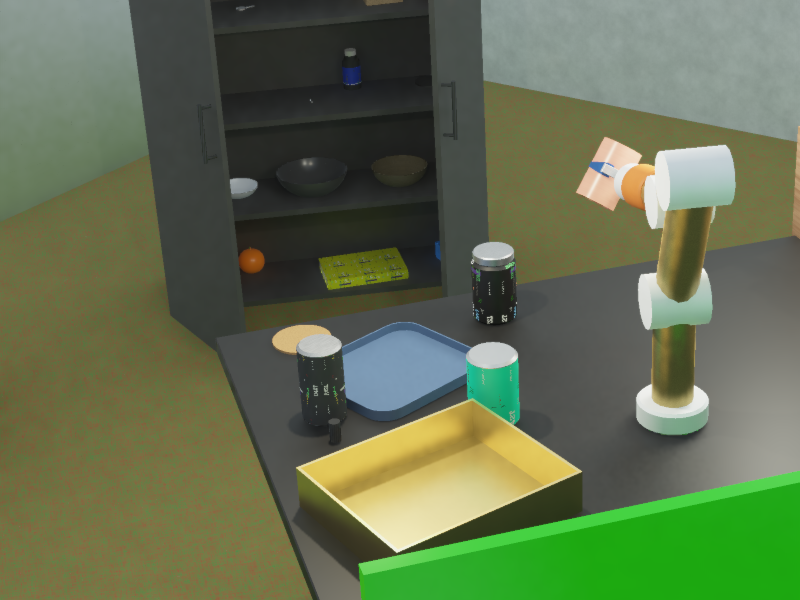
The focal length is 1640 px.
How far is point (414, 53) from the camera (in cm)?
451.9
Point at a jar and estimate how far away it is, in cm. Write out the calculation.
Position in the image: (494, 283)
Endpoints: (492, 242), (495, 324)
Span in pixels = sqrt((495 - 492)^2 + (324 - 242)^2) = 82 px
Real span ≈ 13.2 cm
Depth = focal length * real span / span in pixels = 1640 * 13.2 / 82 = 264.0 cm
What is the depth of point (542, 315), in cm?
267.5
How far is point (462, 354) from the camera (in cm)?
256.6
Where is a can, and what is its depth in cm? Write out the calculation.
Position in the image: (494, 378)
Endpoints: (491, 342), (493, 411)
Span in pixels = sqrt((493 - 491)^2 + (411 - 342)^2) = 69 px
Real span ≈ 9.9 cm
Depth = focal length * real span / span in pixels = 1640 * 9.9 / 69 = 235.3 cm
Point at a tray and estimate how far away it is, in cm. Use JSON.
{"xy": [401, 370], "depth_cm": 253.1}
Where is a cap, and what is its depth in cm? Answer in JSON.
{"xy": [335, 430], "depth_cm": 234.9}
